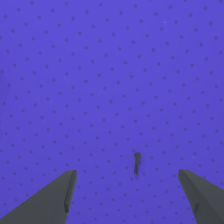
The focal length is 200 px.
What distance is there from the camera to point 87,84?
0.156 metres

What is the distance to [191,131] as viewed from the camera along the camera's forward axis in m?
0.160

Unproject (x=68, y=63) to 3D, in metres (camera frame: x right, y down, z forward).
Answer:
(-0.033, -0.037, 0.154)

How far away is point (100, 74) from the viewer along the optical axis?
15.4 cm

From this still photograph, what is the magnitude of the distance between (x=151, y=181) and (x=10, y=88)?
13.8 centimetres

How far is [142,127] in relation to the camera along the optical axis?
0.161m

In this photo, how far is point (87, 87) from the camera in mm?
156

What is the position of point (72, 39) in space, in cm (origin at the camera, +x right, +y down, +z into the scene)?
(-3.0, -5.5, 15.0)

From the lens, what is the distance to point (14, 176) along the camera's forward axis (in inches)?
6.78

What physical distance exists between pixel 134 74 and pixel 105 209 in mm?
119

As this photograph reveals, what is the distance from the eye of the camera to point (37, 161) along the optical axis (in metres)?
0.169

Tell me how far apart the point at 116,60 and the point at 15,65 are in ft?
0.258

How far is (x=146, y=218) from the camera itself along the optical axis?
176 millimetres

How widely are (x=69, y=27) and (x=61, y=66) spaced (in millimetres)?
29

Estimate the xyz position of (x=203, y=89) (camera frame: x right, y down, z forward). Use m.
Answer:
(0.071, -0.018, 0.154)

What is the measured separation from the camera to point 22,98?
160 mm

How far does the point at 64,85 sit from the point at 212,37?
0.117 meters
